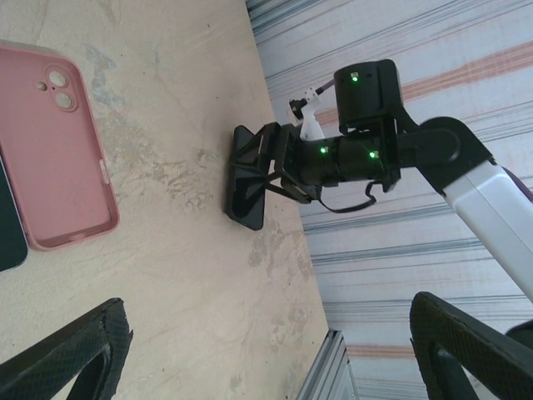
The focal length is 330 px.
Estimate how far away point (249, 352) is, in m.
0.43
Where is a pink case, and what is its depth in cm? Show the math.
Pixel: (54, 150)
Edges: (24, 50), (76, 239)
Size in pixels = √((76 − 24)² + (239 − 50)²) = 196 px
Physical size ≈ 15.1 cm
Distance = focal length × physical size / size in pixels = 330 × 15.1 / 196 = 25.4 cm
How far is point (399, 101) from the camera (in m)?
0.34
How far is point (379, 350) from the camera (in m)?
0.72
